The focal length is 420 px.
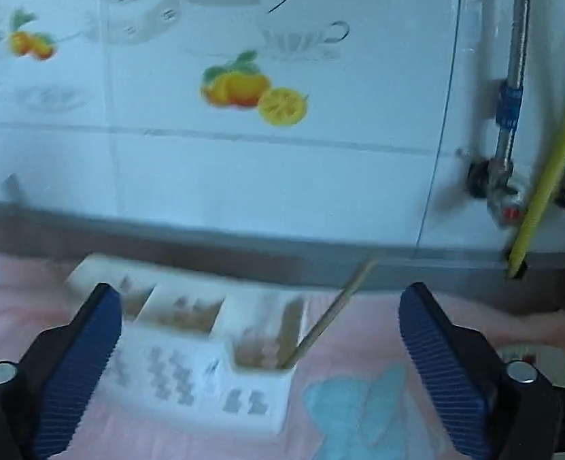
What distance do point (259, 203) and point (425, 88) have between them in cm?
20.1

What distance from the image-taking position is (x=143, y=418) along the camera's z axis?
1.196ft

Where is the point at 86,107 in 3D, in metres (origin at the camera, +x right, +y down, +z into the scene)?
(-0.203, -0.123, 0.385)

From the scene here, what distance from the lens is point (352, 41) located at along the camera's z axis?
33.6 cm

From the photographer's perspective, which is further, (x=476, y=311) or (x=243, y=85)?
(x=476, y=311)

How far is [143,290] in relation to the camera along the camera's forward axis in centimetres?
35.4

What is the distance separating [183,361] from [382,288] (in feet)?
0.760

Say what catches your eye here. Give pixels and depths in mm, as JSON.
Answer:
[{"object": "caddy", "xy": [191, 373], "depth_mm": 311}]

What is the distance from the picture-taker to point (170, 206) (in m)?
0.440

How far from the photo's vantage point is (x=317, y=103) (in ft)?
1.212

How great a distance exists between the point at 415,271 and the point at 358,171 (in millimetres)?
125

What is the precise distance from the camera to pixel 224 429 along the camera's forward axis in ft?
1.162

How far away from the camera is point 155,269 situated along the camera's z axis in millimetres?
348

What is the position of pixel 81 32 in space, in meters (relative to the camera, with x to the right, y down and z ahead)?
(-0.197, -0.190, 0.342)

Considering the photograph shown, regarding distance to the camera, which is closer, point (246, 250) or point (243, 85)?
point (243, 85)

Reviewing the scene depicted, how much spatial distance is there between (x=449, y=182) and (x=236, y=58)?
0.242m

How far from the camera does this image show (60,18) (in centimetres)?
33.4

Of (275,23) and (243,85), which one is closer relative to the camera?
(275,23)
